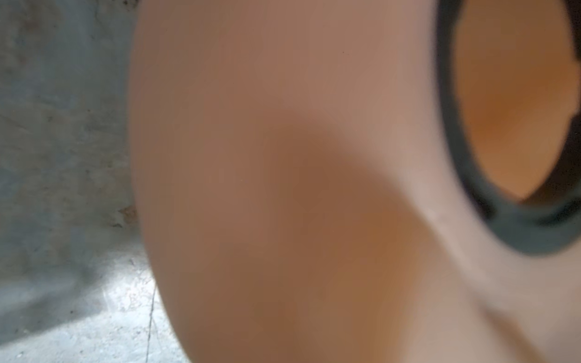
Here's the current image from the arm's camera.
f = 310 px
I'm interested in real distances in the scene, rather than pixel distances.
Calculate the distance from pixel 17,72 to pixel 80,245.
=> 5cm
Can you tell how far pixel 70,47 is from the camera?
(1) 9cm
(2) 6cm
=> (1) 9cm
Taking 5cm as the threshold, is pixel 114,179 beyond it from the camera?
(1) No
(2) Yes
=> (2) Yes
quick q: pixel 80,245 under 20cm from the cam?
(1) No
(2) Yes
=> (2) Yes
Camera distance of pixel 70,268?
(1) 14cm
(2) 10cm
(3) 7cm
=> (2) 10cm
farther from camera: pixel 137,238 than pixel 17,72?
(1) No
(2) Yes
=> (2) Yes
